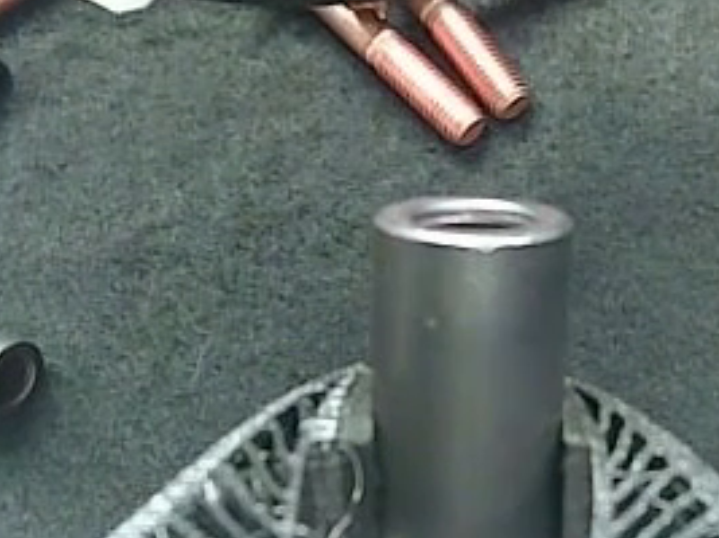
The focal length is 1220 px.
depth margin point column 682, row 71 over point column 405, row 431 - 135 mm
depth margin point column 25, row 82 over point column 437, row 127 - 45 mm
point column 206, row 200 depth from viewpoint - 292 mm
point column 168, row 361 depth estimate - 284 mm
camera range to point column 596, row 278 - 250 mm
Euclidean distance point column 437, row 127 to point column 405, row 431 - 162 mm
